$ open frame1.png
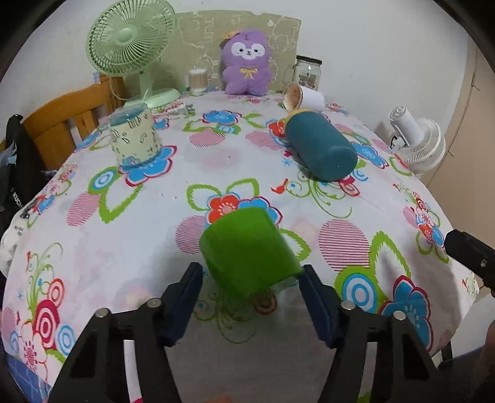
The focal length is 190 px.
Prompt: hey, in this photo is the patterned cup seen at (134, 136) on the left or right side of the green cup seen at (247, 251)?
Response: Left.

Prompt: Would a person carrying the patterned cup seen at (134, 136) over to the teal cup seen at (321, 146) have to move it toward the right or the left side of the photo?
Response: Right.

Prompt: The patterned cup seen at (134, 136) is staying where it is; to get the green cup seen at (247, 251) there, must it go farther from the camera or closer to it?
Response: Farther.

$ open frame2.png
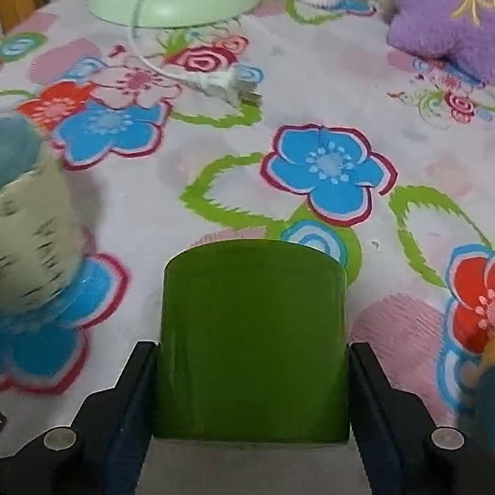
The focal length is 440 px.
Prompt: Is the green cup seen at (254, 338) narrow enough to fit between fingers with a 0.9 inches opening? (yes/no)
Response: No.

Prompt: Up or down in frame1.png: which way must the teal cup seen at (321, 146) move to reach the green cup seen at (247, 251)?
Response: Down.

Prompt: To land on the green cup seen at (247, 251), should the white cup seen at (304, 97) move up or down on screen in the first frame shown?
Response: Down.

